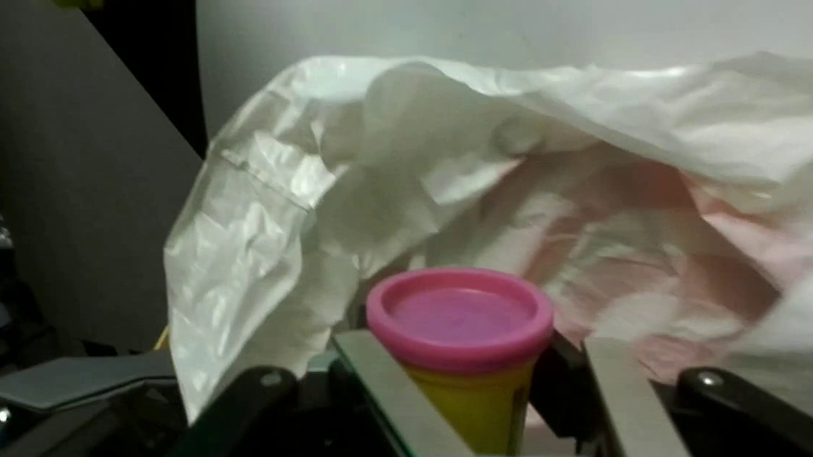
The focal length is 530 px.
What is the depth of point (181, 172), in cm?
235.9
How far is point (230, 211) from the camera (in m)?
0.285
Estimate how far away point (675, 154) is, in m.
0.204
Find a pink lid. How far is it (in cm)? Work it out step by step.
Position in the image: (462, 320)
Edges: (368, 320), (553, 320)
Size in pixels = 553 − 368 = 185 px
Real size ≈ 4.9 cm
Depth = focal length × real size ÷ size in pixels = 530 × 4.9 ÷ 185 = 14.0 cm
